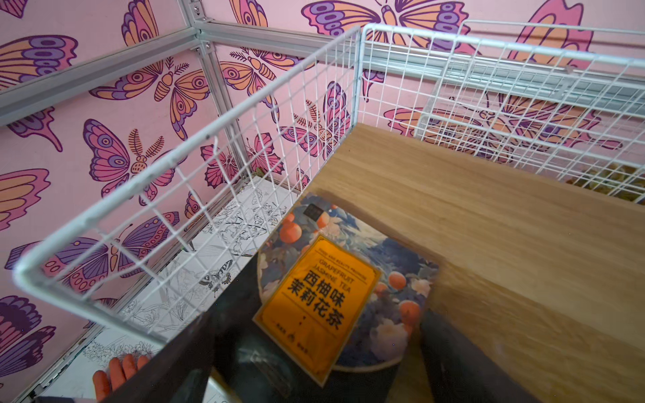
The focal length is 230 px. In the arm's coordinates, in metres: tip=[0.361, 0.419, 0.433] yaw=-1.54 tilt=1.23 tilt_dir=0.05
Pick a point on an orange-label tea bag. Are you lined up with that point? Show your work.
Orange-label tea bag: pixel (325, 289)
Where the gripper would land if lowered vertically: (318, 327)
Offset right in the image ≈ 0.002 m
Offset up in the image ≈ 0.015 m
Image right, in the arm's axes = (cos(yaw), sin(yaw)) = (cos(-1.54), sin(-1.54)) = (0.031, -1.000)
Image up, in the arm's axes = (-sin(yaw), cos(yaw)) = (1.000, 0.031)
Move = offset right × image right + offset up × image up = 0.002 × (0.031, -1.000) + 0.015 × (1.000, 0.031) = (0.015, -0.002) m
New position = tip + move = (0.361, 0.419) + (0.015, -0.002) = (0.376, 0.417) m
Length of the move = √(0.015² + (-0.002)²) = 0.015 m
Lined up (within 0.02 m)? 0.015 < 0.02, so yes
